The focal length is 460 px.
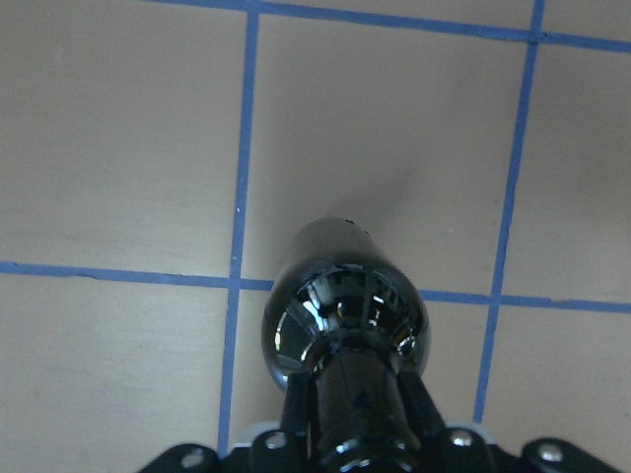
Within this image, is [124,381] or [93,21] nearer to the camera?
[93,21]

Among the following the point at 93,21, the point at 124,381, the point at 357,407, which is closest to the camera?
the point at 357,407

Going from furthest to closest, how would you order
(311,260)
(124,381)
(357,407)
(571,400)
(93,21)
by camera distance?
(571,400), (124,381), (93,21), (311,260), (357,407)

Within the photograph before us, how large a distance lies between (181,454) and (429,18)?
394mm

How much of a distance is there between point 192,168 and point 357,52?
17.4 cm

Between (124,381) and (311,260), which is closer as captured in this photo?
(311,260)

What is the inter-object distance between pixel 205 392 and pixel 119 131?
0.808 feet

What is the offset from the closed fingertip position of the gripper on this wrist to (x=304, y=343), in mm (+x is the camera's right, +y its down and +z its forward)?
(-18, -16, 18)

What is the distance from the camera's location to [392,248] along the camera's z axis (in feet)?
1.365

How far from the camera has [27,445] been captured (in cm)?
42.0

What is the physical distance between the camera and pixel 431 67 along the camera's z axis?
15.64 inches

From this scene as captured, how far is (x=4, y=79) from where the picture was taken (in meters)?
0.379

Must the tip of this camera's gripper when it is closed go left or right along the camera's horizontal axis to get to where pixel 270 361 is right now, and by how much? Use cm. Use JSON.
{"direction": "left", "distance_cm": 3.2}

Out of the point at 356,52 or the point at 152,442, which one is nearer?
the point at 356,52

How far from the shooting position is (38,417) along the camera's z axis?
41.8 cm

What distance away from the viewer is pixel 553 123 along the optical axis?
0.409 m

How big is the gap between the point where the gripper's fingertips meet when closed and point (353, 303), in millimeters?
38

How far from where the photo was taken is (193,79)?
1.272ft

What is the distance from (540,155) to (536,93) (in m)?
0.055

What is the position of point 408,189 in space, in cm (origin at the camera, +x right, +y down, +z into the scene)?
(8.0, -4.1, 41.0)

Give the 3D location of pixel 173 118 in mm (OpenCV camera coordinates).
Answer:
(-126, -100, 391)

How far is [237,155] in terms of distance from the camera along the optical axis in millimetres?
398

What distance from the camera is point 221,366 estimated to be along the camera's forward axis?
0.421 m

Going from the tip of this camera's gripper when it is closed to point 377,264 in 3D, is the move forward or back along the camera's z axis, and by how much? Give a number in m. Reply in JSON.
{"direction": "forward", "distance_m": 0.037}

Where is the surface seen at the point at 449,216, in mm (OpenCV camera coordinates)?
(118, -18, 415)

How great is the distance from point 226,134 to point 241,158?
0.078 feet

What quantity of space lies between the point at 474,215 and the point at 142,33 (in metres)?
0.328
